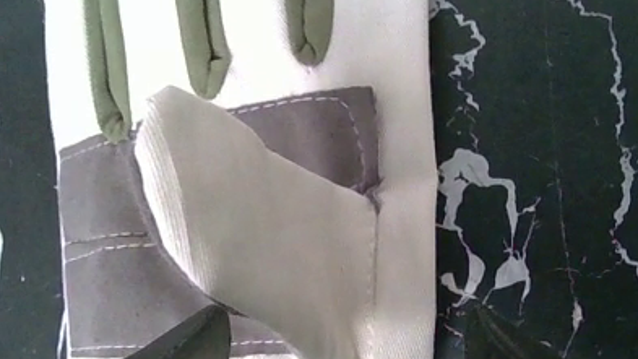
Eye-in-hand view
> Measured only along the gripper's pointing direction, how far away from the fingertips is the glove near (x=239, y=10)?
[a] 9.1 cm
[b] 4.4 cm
a
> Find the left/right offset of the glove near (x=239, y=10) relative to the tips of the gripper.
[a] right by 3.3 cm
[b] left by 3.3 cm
b
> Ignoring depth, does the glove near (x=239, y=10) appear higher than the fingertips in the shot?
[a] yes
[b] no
a
